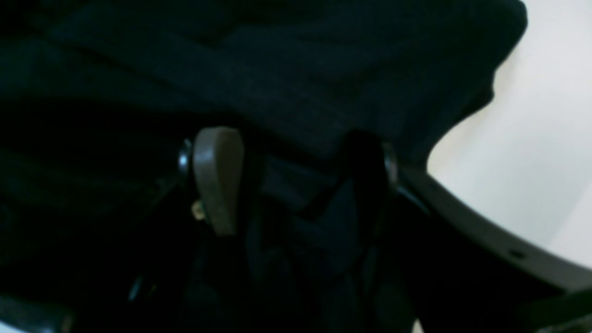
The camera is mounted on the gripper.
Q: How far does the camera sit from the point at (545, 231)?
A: 13.6 cm
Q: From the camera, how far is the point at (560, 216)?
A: 13.4 cm
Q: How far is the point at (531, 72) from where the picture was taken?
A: 12.8 cm
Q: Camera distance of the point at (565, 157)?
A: 12.9 cm
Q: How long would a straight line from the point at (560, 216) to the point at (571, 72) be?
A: 7.6 cm
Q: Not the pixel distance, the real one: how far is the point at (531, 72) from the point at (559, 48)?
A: 1.9 cm
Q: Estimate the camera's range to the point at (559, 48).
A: 12.7 cm
